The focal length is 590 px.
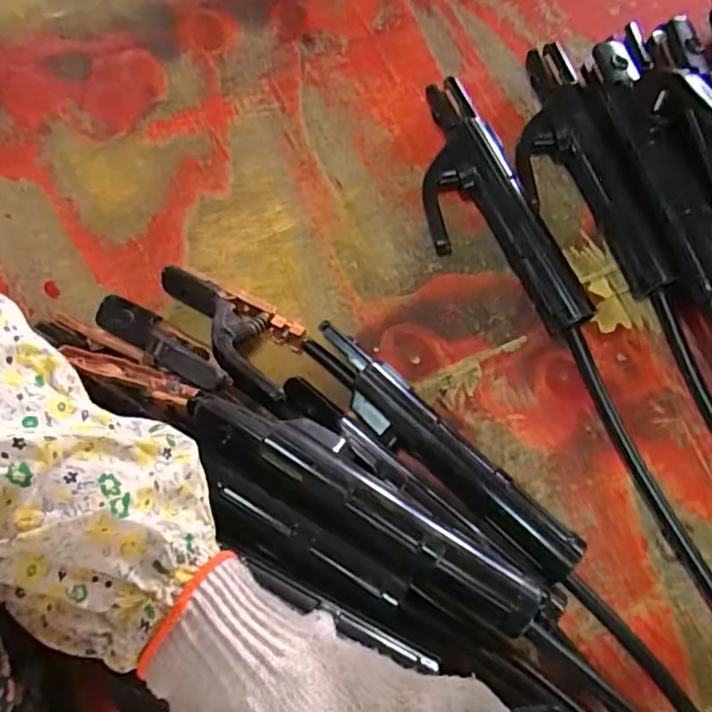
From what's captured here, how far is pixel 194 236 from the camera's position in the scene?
0.40 meters

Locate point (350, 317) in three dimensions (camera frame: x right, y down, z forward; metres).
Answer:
(-0.004, -0.025, 0.384)

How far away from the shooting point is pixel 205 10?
45.6cm

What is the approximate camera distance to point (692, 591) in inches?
13.03

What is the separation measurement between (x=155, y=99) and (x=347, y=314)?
0.728 feet

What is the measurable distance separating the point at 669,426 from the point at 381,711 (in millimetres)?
246

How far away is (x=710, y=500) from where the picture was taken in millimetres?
345

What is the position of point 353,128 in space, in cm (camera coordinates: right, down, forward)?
(-0.2, -16.5, 42.9)

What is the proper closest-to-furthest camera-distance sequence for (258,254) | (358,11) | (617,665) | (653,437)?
(617,665), (653,437), (258,254), (358,11)

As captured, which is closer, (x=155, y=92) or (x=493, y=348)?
(x=493, y=348)

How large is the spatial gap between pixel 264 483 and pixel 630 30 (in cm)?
40.7

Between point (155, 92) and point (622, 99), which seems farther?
point (155, 92)

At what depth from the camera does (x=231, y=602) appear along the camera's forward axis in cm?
23.0

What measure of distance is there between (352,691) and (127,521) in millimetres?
106

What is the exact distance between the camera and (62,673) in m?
0.31

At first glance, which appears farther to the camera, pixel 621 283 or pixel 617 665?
pixel 621 283

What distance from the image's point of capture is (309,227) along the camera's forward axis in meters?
0.41

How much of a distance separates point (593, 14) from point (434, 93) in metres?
0.16

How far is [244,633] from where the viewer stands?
22.3 centimetres

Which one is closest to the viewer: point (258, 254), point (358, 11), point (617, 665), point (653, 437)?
point (617, 665)

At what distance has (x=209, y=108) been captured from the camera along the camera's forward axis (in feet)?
1.43

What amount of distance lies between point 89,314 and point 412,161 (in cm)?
24.4

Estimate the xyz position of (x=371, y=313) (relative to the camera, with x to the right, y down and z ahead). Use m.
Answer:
(0.010, -0.028, 0.386)
